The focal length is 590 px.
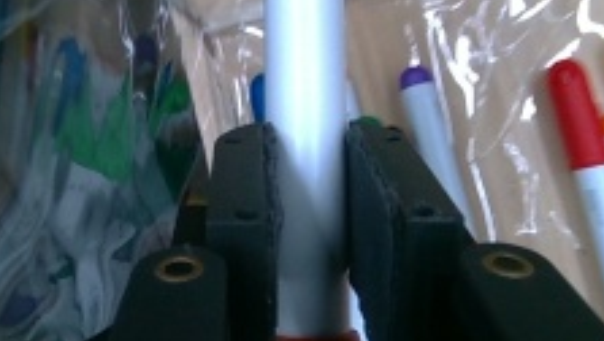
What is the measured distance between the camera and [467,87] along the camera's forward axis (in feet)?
0.880

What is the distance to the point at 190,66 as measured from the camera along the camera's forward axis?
10.82 inches

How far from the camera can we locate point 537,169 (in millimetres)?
263

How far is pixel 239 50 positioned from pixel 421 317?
21.7 centimetres

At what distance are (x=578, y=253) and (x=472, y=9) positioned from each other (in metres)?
0.115

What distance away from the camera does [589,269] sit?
10.21 inches

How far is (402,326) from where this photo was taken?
0.077 m

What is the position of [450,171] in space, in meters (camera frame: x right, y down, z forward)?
(0.062, 0.000, 0.255)

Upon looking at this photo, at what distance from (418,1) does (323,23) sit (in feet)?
0.625

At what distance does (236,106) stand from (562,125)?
14.1 centimetres

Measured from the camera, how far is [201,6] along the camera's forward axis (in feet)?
0.912

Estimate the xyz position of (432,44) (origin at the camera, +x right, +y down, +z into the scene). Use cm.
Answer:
(5.9, -5.8, 27.1)

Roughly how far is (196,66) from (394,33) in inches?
3.69

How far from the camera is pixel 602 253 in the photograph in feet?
0.835

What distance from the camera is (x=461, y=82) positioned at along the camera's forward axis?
0.881ft

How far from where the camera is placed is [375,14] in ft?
0.896

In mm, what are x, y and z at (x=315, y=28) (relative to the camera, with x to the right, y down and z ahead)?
(2, -24, 96)
